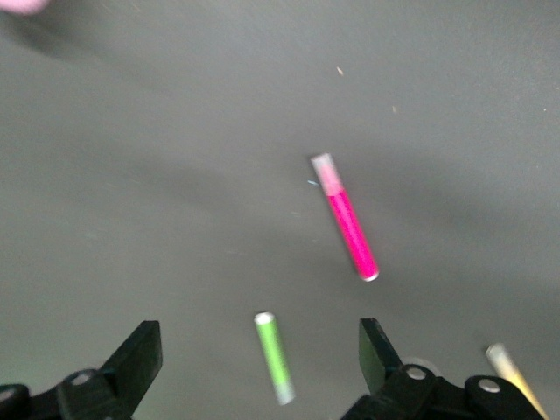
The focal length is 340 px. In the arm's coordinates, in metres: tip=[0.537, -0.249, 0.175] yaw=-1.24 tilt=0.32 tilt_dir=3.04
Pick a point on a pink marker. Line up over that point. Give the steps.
Pink marker: pixel (350, 223)
Where the gripper would land: (296, 210)
Gap right in the picture ≈ 0.051 m
Gap up in the picture ≈ -0.008 m
Picture right, in the arm's axes = (cos(yaw), sin(yaw)) = (cos(-1.24), sin(-1.24)) = (0.325, -0.946)
Picture up, in the arm's axes = (-sin(yaw), cos(yaw)) = (0.946, 0.325)
Move = gap right * picture right + gap up * picture up = 0.051 * (0.325, -0.946) + (-0.008) * (0.946, 0.325) = (0.009, -0.051) m
Target = tip + move = (0.537, -0.249) + (0.009, -0.051) = (0.546, -0.300) m
Distance to move = sqrt(0.009^2 + (-0.051)^2) = 0.052 m
Lined up to begin with (within 0.02 m)? 0.052 >= 0.02, so no
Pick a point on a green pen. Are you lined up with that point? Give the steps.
Green pen: pixel (277, 355)
Where the gripper would land: (296, 210)
Gap right in the picture ≈ -0.022 m
Gap up in the picture ≈ -0.178 m
Picture right, in the arm's axes = (cos(yaw), sin(yaw)) = (cos(-1.24), sin(-1.24)) = (0.325, -0.946)
Picture up, in the arm's axes = (-sin(yaw), cos(yaw)) = (0.946, 0.325)
Move = gap right * picture right + gap up * picture up = -0.022 * (0.325, -0.946) + (-0.178) * (0.946, 0.325) = (-0.176, -0.037) m
Target = tip + move = (0.537, -0.249) + (-0.176, -0.037) = (0.361, -0.286) m
Distance to move = sqrt((-0.176)^2 + (-0.037)^2) = 0.180 m
Lined up (within 0.02 m)? 0.180 >= 0.02, so no
